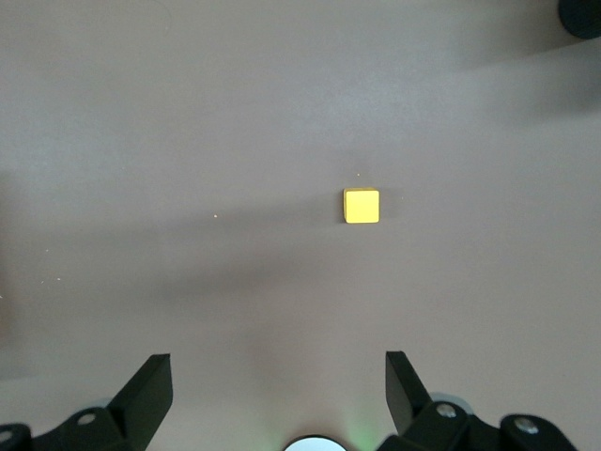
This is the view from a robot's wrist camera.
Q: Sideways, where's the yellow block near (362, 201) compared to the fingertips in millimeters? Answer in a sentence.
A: That's 104mm to the right.
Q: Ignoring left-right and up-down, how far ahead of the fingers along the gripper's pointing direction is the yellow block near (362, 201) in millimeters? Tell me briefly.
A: 392mm.
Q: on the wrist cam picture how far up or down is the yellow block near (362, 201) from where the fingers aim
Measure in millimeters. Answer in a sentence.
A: Move 53mm up.
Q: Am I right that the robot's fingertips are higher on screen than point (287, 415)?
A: Yes.
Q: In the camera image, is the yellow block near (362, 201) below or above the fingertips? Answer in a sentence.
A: In the camera image, the yellow block near (362, 201) is above the fingertips.
